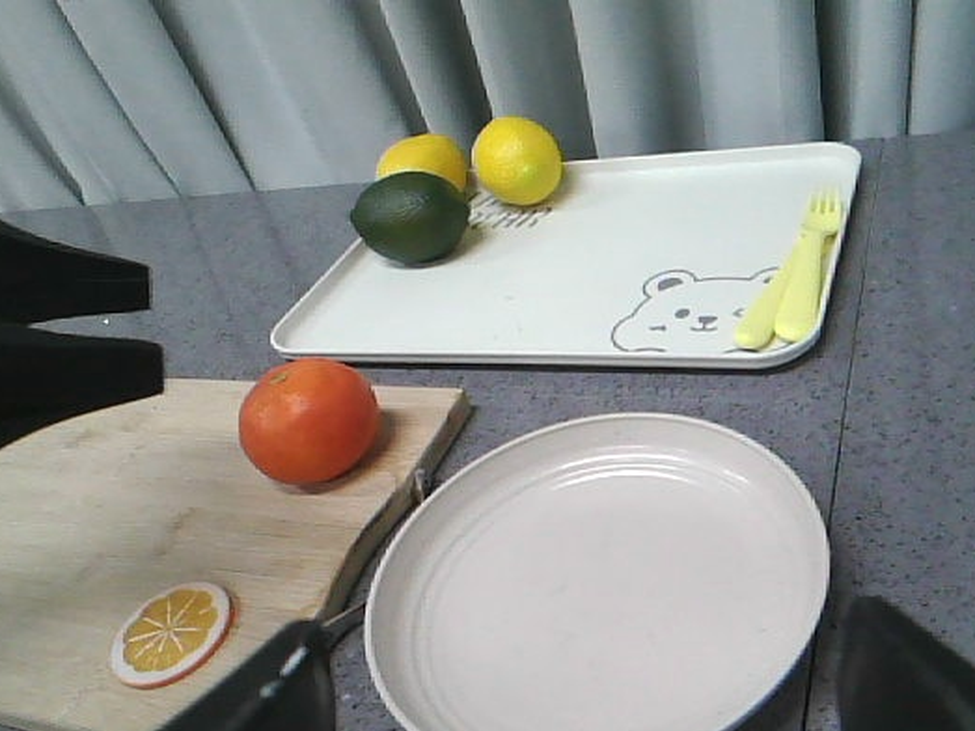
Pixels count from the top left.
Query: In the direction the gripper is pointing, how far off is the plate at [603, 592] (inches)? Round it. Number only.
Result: 10
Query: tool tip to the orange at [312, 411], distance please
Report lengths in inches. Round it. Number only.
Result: 15
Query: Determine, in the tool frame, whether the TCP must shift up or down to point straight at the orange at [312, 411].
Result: down
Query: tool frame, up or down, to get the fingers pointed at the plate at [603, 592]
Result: down
